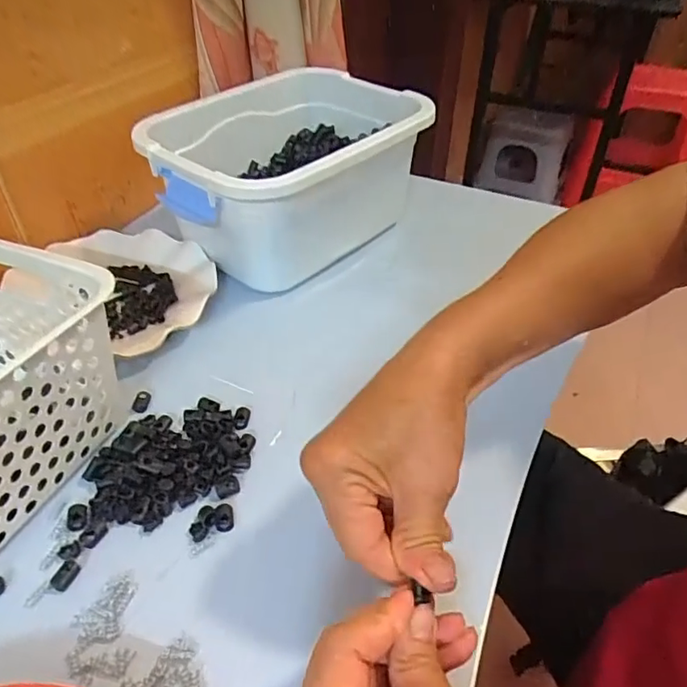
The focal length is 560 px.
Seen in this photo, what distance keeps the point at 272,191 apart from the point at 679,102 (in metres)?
1.827

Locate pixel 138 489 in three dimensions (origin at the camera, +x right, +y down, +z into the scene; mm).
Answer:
(-127, 90, 346)

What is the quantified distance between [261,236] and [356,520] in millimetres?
300

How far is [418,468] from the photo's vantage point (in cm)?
25.5

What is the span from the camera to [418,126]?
50.8 cm

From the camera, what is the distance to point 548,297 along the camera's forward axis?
0.314 m

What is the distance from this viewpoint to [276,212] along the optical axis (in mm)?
457

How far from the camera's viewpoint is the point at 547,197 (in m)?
2.140

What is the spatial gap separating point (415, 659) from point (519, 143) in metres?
1.840

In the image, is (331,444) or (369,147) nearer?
(331,444)

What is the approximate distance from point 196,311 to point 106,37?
1.019 feet

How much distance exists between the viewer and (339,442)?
25.8 centimetres

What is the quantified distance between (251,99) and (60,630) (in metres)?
0.494

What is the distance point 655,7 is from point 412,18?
118.7cm

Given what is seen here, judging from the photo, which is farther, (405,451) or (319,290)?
(319,290)

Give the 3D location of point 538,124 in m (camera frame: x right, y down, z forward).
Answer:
(0.596, -0.669, 1.713)

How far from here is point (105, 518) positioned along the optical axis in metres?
0.337

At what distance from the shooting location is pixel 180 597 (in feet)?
1.006

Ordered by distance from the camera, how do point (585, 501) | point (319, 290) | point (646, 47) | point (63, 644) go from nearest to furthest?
point (63, 644) → point (585, 501) → point (319, 290) → point (646, 47)

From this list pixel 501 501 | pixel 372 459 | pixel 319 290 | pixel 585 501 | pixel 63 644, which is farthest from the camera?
pixel 319 290

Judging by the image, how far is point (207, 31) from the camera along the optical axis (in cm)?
59.5

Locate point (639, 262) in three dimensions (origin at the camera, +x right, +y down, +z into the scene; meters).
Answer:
(0.177, -0.048, 0.335)

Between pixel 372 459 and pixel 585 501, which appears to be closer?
pixel 372 459
